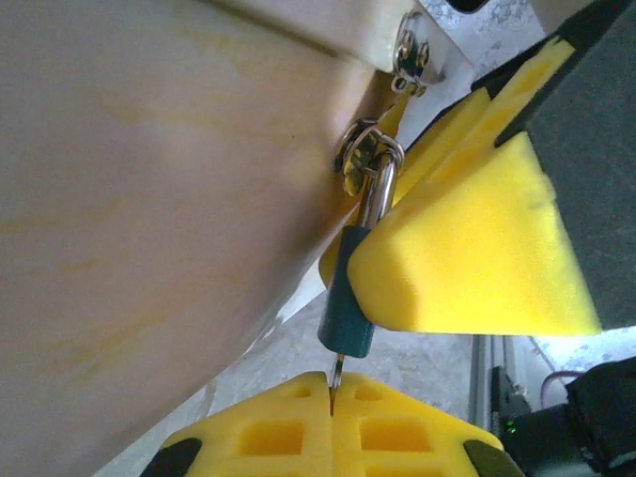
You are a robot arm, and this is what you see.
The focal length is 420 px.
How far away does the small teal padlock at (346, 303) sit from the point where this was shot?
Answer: 85 millimeters.
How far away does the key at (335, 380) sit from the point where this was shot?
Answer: 84 millimeters.
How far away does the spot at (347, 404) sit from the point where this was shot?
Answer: 74 millimeters.
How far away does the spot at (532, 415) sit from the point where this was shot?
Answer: 386 millimeters.
